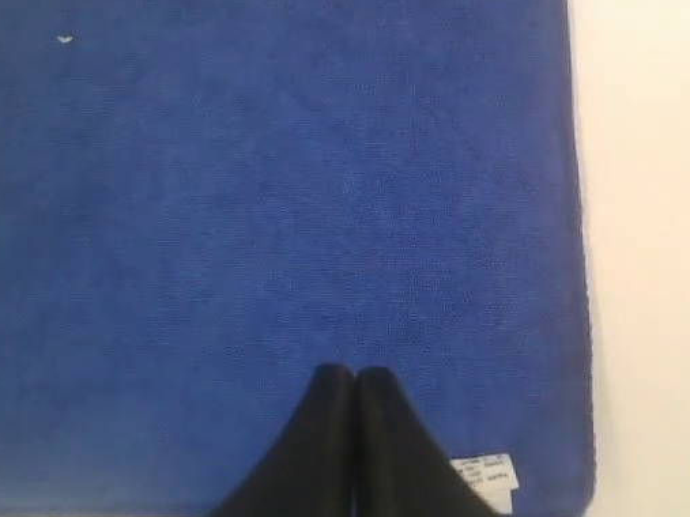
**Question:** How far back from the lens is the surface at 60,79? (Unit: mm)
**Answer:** 277 millimeters

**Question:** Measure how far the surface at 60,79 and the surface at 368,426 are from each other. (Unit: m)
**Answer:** 0.239 meters

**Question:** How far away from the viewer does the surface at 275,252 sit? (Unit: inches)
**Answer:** 10.4 inches

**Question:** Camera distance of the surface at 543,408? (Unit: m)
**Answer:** 0.249 meters

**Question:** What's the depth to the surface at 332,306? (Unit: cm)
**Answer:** 25.9 centimeters

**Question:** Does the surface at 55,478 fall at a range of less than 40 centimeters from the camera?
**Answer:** yes

